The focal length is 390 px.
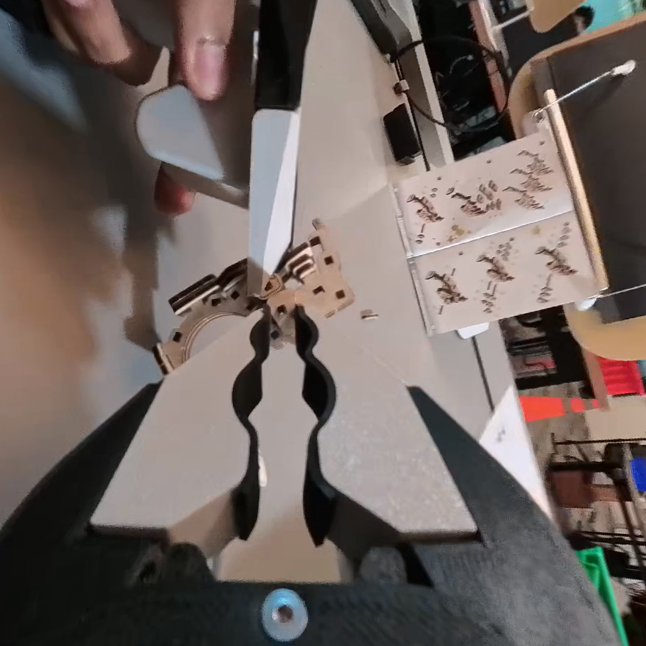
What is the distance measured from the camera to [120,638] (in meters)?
0.043

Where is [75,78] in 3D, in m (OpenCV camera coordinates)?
(-0.114, -0.111, 0.176)

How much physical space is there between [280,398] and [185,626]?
186 millimetres

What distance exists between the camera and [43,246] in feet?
0.478

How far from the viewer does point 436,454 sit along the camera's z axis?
0.078 m

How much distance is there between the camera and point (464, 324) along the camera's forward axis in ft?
1.427

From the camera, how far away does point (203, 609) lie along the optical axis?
0.154ft

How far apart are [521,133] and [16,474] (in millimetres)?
532

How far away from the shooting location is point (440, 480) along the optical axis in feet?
0.239

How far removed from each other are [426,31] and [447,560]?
8.053ft

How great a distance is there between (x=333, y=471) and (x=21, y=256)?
0.143 metres

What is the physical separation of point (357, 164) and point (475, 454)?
37.2 cm

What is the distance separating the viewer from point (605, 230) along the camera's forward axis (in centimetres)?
43.1

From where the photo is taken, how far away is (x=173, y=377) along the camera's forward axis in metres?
0.093

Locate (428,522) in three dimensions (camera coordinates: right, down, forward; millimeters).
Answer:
(17, 33, 65)

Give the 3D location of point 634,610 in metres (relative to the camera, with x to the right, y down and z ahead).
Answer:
(1.557, 1.460, 2.068)

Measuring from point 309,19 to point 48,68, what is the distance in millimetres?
124

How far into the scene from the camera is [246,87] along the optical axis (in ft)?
0.462

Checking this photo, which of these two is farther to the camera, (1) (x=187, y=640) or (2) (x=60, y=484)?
(2) (x=60, y=484)
